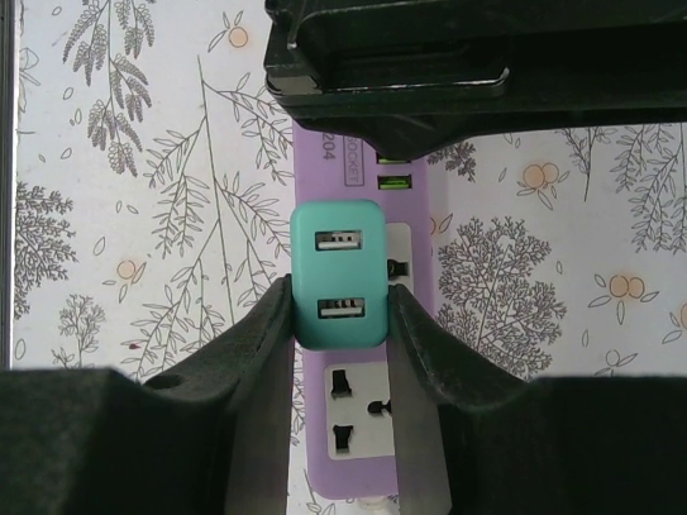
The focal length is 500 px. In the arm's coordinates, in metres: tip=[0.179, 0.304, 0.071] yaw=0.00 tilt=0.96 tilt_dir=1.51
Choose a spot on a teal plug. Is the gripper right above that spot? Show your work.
Teal plug: at (338, 273)
Where the gripper would land: (344, 293)
Gap right in the image: about -0.003 m
Gap up in the image: about 0.006 m
Image right, in the arm's axes = (cos(yaw), sin(yaw)) = (cos(0.00), sin(0.00)) = (1.000, 0.000)
Image up, in the arm's axes = (-sin(yaw), cos(yaw)) = (0.000, 1.000)
Move = gap right * image right + gap up * image up = -0.003 * (1.000, 0.000) + 0.006 * (0.000, 1.000) = (-0.003, 0.006) m
Goal = tip + move = (0.179, 0.304) + (-0.003, 0.006) = (0.176, 0.310) m
Distance to move = sqrt((-0.003)^2 + 0.006^2) = 0.007 m
Lined up (within 0.02 m)? 0.007 < 0.02, so yes
